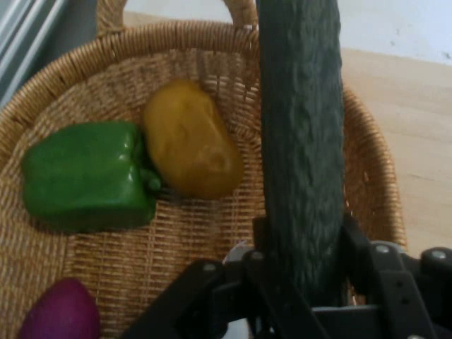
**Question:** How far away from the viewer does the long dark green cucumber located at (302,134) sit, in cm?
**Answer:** 14.5 cm or so.

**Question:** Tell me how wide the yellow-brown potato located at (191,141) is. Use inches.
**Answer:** 2.2 in or so.

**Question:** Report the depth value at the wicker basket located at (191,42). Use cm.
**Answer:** It's about 29.3 cm away.

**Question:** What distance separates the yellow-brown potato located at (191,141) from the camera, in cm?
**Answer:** The camera is 27.6 cm from the yellow-brown potato located at (191,141).

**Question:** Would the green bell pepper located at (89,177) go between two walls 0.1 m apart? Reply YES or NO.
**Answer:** YES

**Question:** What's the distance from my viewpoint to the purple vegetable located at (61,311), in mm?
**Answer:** It's 256 mm away.

